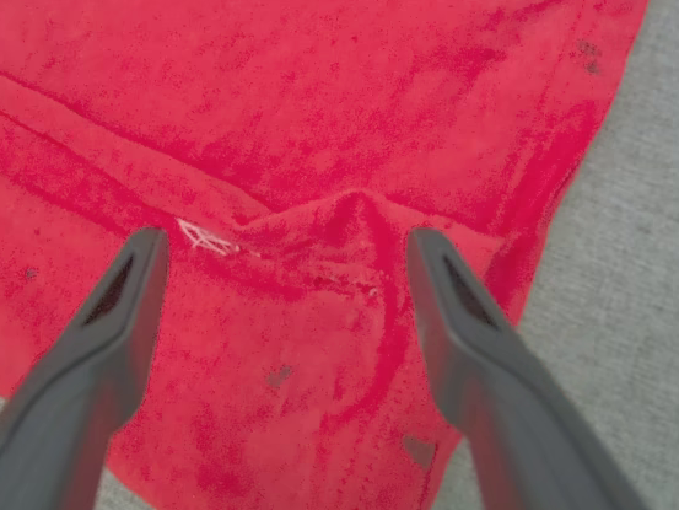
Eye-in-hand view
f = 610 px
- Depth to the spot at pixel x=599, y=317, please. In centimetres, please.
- From the viewpoint of this photo, the spot at pixel x=599, y=317 is 16.9 centimetres away.
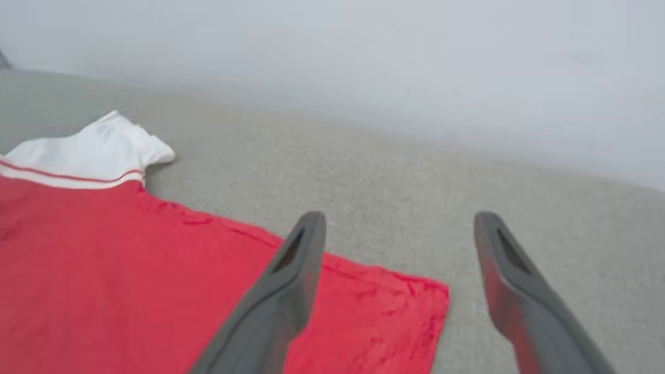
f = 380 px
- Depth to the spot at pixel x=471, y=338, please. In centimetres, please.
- From the viewpoint of this photo, the spot at pixel x=471, y=338 is 24.1 centimetres away.
